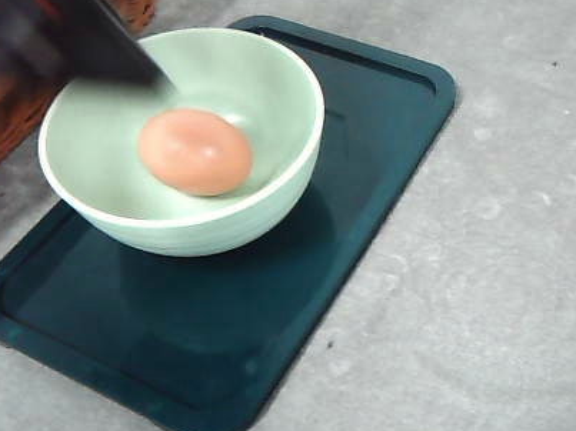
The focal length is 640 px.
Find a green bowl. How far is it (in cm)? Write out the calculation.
Position in the image: (209, 227)
Endpoints: (39, 142), (319, 142)
Size in the image = 319 - 39 = 280 px
Physical size ≈ 12.8 cm
Depth = focal length · physical size / size in the image = 640 · 12.8 / 280 = 29.3 cm
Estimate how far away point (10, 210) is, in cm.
36.3
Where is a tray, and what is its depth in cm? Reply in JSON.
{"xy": [219, 354], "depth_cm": 30.6}
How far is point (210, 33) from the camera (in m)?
0.341
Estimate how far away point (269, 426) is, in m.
0.291
